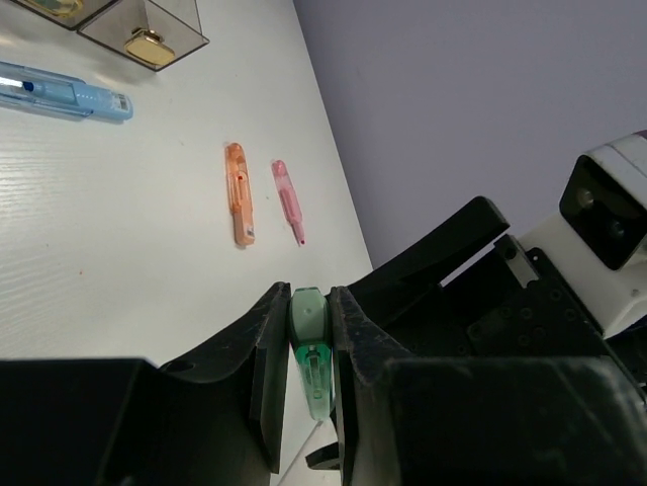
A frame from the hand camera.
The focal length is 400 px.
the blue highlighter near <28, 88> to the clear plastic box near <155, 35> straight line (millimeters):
110
